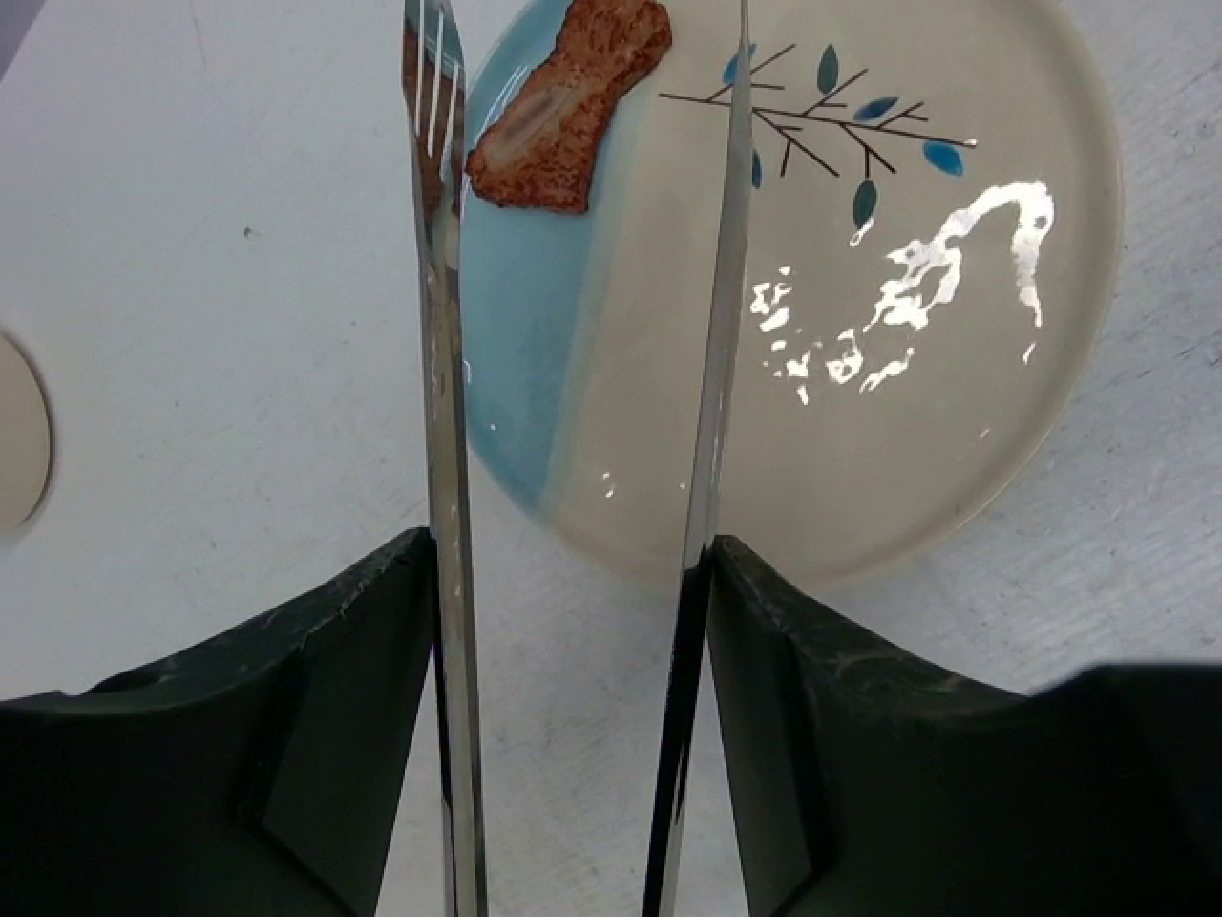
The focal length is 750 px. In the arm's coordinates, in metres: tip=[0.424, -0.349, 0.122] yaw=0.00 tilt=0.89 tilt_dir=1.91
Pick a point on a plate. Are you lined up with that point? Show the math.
Plate: at (936, 201)
Spot straight below the gripper: (697, 501)
Error right in the image ≈ 0.068 m
Error up in the image ≈ 0.086 m
Image right, in the arm's axes = (cos(yaw), sin(yaw)) = (cos(0.00), sin(0.00)) = (1.000, 0.000)
Image up, in the arm's axes = (-sin(yaw), cos(yaw)) = (0.000, 1.000)
Move = error right × image right + error up × image up = 0.068 × (1.000, 0.000) + 0.086 × (0.000, 1.000) = (0.068, 0.086) m
New position = tip + move = (0.424, -0.349) + (0.068, 0.086) = (0.492, -0.263) m
Distance to move = √(0.068² + 0.086²) = 0.110 m
Lined up (within 0.02 m)? 0.110 ≥ 0.02, so no
